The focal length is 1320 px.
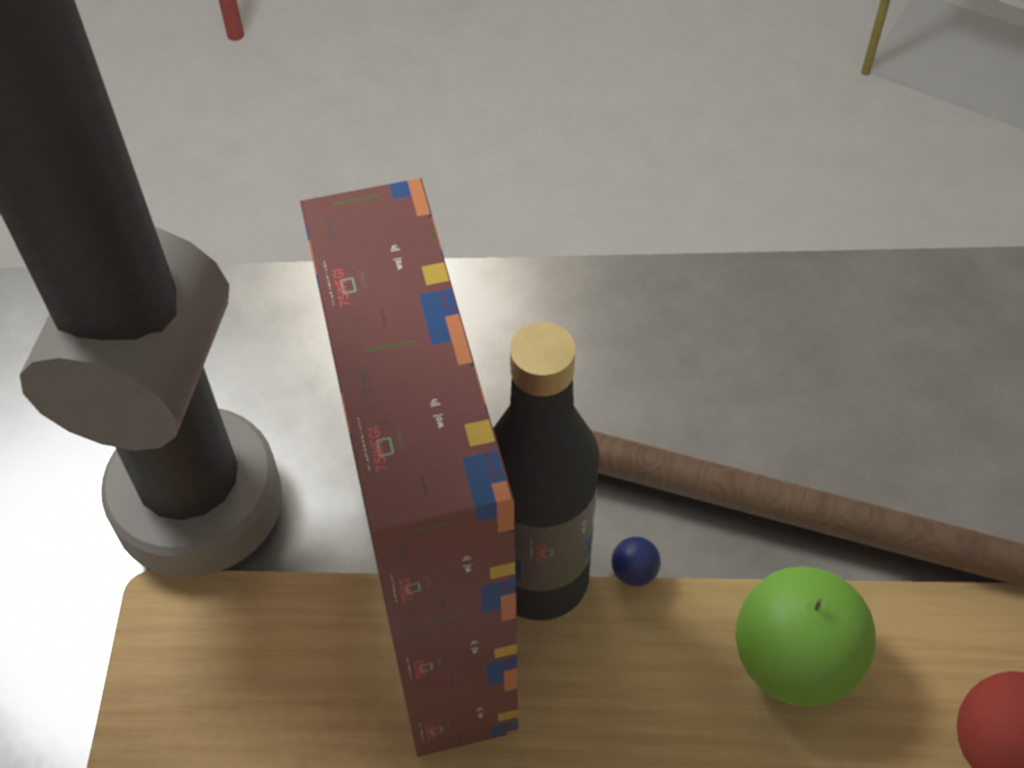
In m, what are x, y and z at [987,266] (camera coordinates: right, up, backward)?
(0.334, 0.083, -0.927)

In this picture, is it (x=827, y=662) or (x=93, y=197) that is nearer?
(x=93, y=197)

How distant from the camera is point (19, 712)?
0.750m

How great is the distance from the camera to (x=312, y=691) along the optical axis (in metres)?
0.753

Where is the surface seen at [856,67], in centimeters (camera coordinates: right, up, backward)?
(53.9, 49.6, -206.5)

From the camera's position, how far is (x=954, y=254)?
3.064ft

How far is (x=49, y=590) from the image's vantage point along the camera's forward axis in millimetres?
793

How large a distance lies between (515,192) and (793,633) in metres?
1.300

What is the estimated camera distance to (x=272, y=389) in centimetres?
87.5

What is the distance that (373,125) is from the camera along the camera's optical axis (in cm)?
200.5

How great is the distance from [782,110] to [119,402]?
1552mm

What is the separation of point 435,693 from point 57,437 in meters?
0.343

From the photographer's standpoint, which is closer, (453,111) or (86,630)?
(86,630)

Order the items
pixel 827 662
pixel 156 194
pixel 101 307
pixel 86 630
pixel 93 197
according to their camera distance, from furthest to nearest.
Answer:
pixel 156 194
pixel 86 630
pixel 827 662
pixel 101 307
pixel 93 197

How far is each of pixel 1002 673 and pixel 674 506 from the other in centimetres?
21.3

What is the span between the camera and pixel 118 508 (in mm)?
783

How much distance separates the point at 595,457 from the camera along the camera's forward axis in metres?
0.672

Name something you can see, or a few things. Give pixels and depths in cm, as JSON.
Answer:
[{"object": "bottle", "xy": [548, 473], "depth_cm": 65.1}, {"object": "box", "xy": [422, 460], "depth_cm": 53.2}]
